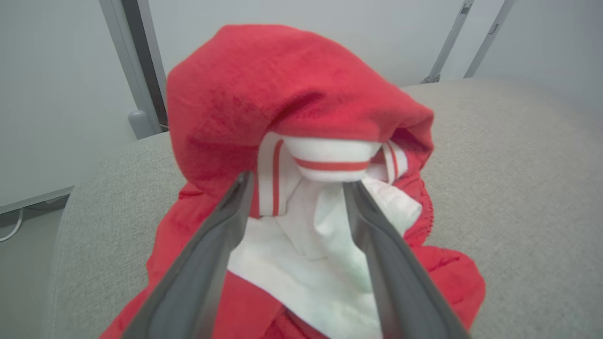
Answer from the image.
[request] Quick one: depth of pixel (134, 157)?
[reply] Around 0.257 m
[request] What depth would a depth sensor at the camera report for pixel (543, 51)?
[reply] Around 0.641 m
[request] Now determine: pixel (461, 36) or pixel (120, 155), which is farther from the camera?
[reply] Pixel (461, 36)
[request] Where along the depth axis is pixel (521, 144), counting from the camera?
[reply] Around 0.327 m
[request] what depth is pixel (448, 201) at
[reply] Around 0.226 m
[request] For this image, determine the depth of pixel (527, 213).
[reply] Around 0.226 m
